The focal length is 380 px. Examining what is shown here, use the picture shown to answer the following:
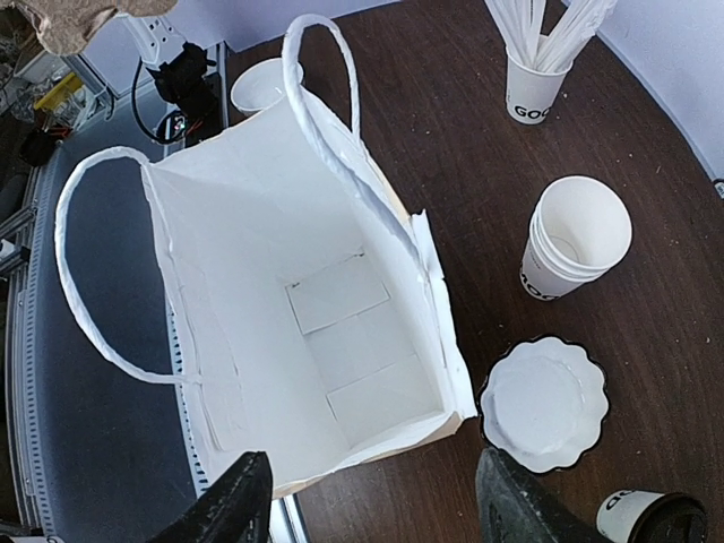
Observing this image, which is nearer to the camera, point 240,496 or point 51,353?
point 240,496

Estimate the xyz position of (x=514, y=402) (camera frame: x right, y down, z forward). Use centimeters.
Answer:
(15.4, 14.0, 36.7)

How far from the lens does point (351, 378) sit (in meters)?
0.412

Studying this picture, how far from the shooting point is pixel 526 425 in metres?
0.356

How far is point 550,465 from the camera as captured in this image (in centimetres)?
31.3

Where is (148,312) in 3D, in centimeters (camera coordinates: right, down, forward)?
(-30.8, 6.2, 47.8)

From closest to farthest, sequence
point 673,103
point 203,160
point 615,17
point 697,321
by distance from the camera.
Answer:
point 203,160, point 697,321, point 673,103, point 615,17

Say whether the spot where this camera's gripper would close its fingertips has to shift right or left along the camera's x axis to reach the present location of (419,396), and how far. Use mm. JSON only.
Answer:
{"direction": "right", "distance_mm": 53}

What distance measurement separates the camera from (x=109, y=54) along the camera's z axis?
591 mm

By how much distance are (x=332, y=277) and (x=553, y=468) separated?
324mm

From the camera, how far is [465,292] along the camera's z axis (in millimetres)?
426

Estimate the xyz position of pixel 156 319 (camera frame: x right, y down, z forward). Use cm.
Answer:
(-29.1, 7.0, 47.3)

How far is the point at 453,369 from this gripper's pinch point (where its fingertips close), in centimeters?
6.5

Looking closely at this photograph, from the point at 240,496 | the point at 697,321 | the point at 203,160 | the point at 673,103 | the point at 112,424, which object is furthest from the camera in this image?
the point at 673,103

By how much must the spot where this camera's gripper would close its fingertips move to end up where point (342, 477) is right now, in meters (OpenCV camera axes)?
(-0.029, 0.173, 0.283)

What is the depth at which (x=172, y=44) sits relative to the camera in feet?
1.455

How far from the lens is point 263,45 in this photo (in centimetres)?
65.3

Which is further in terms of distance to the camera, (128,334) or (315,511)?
(128,334)

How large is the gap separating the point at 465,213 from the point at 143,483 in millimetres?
550

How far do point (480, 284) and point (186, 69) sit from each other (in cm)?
51.9

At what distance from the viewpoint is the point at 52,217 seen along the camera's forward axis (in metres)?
0.595

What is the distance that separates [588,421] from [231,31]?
0.903 metres

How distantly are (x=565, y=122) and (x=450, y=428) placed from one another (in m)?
0.510

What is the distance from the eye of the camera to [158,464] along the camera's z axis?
0.401 m

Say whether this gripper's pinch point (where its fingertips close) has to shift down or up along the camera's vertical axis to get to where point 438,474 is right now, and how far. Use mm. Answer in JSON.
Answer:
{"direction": "down", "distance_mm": 162}

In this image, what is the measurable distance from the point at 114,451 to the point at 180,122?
1.821 ft

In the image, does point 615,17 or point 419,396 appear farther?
point 615,17
